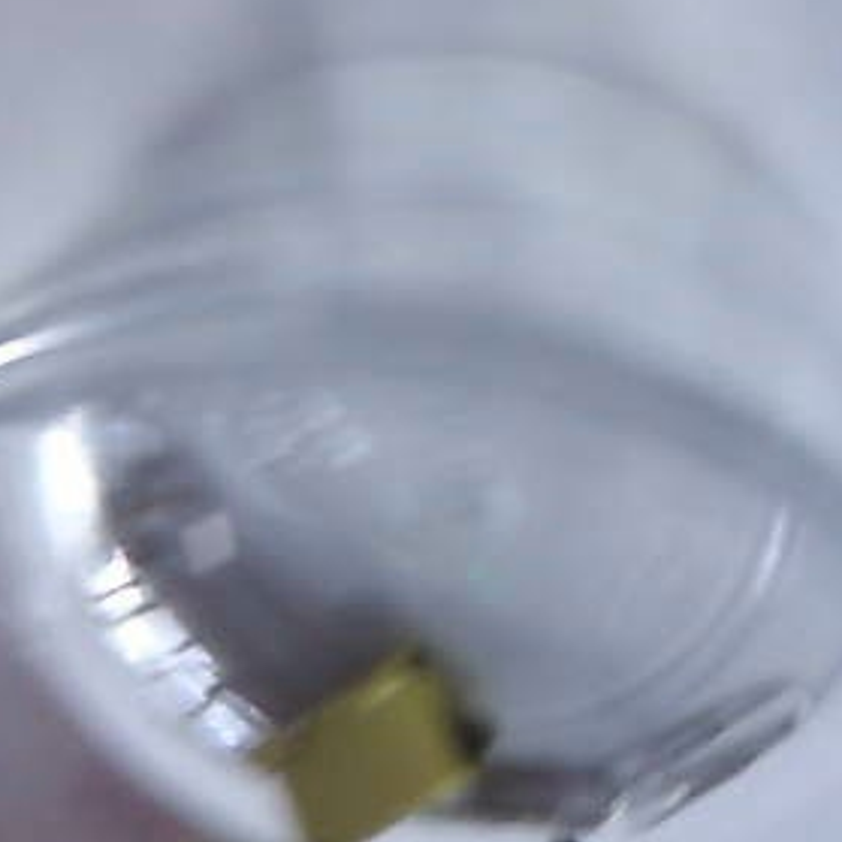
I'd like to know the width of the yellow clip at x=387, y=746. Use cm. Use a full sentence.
The span of the yellow clip at x=387, y=746 from edge to edge is 1.7 centimetres.

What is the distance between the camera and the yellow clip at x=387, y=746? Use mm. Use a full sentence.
The estimated depth of the yellow clip at x=387, y=746 from the camera is 161 millimetres.

